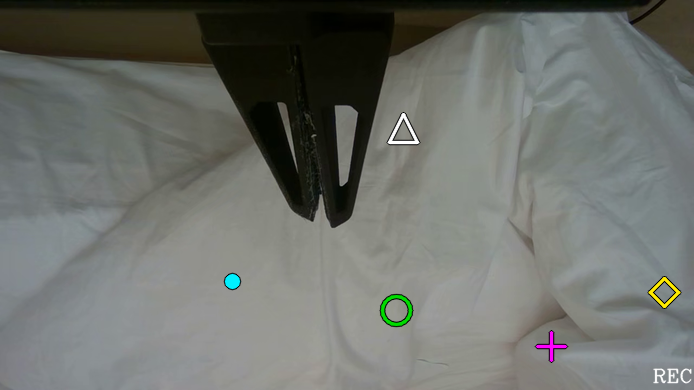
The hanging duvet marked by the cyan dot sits 0.327m from the camera.
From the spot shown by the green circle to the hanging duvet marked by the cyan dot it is 0.163m.
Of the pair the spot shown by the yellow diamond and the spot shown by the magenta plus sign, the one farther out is the spot shown by the magenta plus sign.
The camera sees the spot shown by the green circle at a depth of 0.355m.
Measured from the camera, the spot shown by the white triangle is 0.329m away.
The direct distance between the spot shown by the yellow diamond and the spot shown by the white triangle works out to 0.254m.
